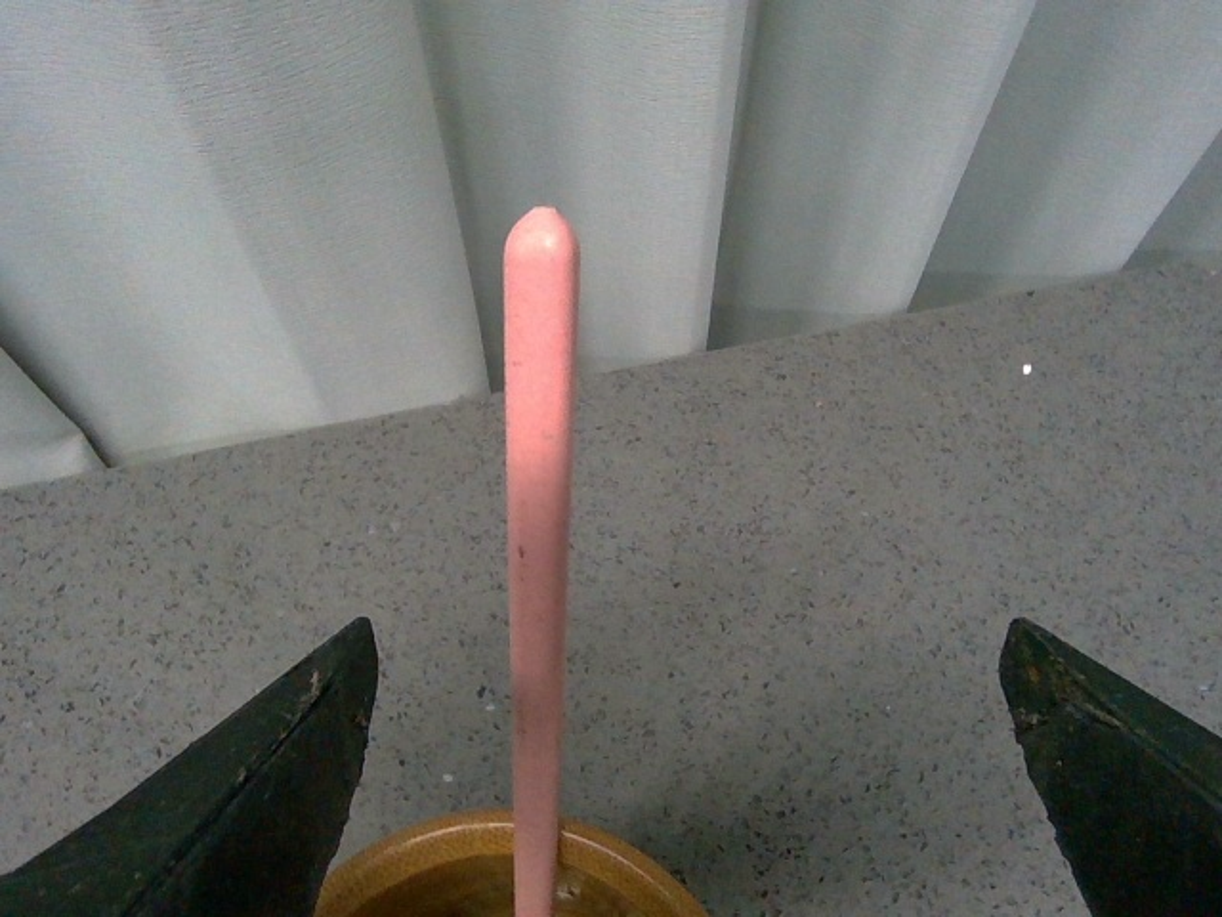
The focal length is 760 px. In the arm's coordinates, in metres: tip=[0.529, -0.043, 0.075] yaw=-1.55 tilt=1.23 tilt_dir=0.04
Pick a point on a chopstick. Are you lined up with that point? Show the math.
Chopstick: at (539, 537)
Where the gripper would land if it went straight down: (659, 901)
Gap right in the picture ≈ -0.016 m
Gap up in the picture ≈ 0.004 m
Picture right, in the arm's axes = (cos(yaw), sin(yaw)) = (cos(-1.55), sin(-1.55)) = (0.021, -1.000)
Picture up, in the arm's axes = (-sin(yaw), cos(yaw)) = (1.000, 0.021)
Move = gap right × picture right + gap up × picture up = -0.016 × (0.021, -1.000) + 0.004 × (1.000, 0.021) = (0.004, 0.016) m
New position = tip + move = (0.529, -0.043) + (0.004, 0.016) = (0.533, -0.027) m
Length of the move = √(0.004² + 0.016²) = 0.016 m
Lined up (within 0.02 m)? 0.016 < 0.02, so yes
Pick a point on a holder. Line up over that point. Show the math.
Holder: at (480, 877)
Where the gripper would land if it went straight down: (659, 901)
Gap right in the picture ≈ -0.031 m
Gap up in the picture ≈ -0.019 m, after correcting for the viewing angle (in raw pixels, the point is above the landing spot)
Picture right, in the arm's axes = (cos(yaw), sin(yaw)) = (cos(-1.55), sin(-1.55)) = (0.021, -1.000)
Picture up, in the arm's axes = (-sin(yaw), cos(yaw)) = (1.000, 0.021)
Move = gap right × picture right + gap up × picture up = -0.031 × (0.021, -1.000) + (-0.019) × (1.000, 0.021) = (-0.020, 0.031) m
New position = tip + move = (0.529, -0.043) + (-0.020, 0.031) = (0.509, -0.012) m
Length of the move = √((-0.020)² + 0.031²) = 0.037 m
Lined up to begin with (within 0.02 m)? 0.037 ≥ 0.02, so no
